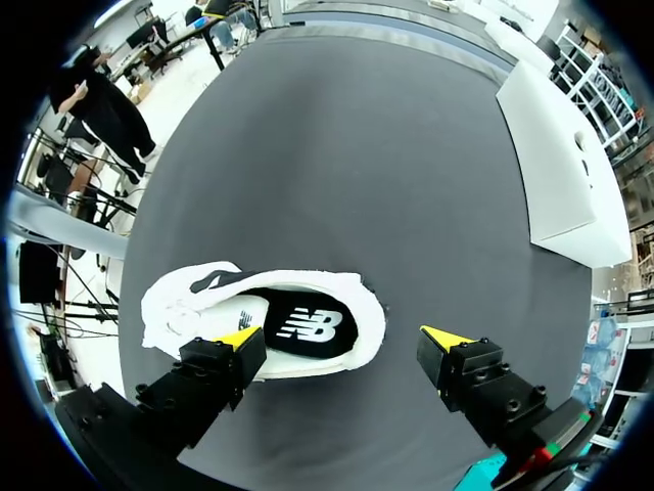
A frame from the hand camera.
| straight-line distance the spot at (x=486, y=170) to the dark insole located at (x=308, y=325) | 33.5cm |
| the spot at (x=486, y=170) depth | 26.7cm |
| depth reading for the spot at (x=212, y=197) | 25.5cm |
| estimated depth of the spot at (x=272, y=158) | 26.6cm |
